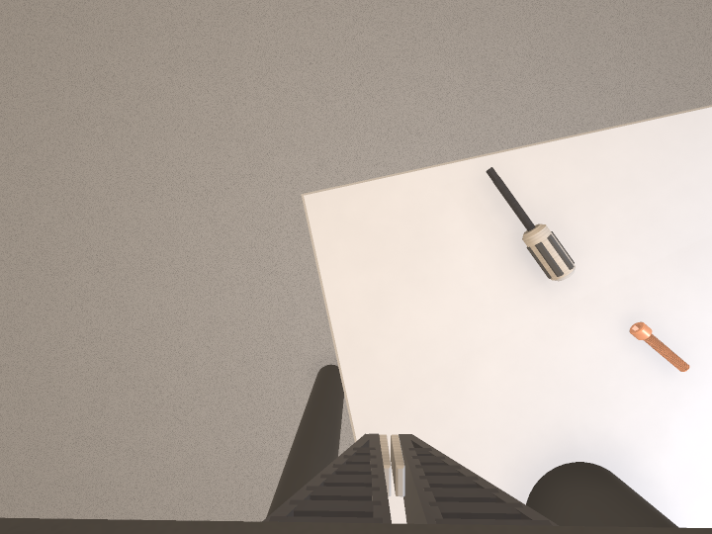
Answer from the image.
Q1. Does the screwdriver lie on the left-hand or right-hand side of the gripper?
A1. Right

Q2. Before grasping pixel 512,492, what lateral and vertical alignment move is needed?
A2. Right: 11.4 centimetres, then down: 14.0 centimetres

Q3. how far in front of the tool tip is the screwdriver, along the approach
A3. 18.7 centimetres

Q4. From the fingertips, how far forward (along the gripper axis) is the bolt?
A4. 19.8 centimetres

Q5. Would pixel 512,492 remain out ahead of the end effector after it moves 10 centimetres forward?
A5. Yes

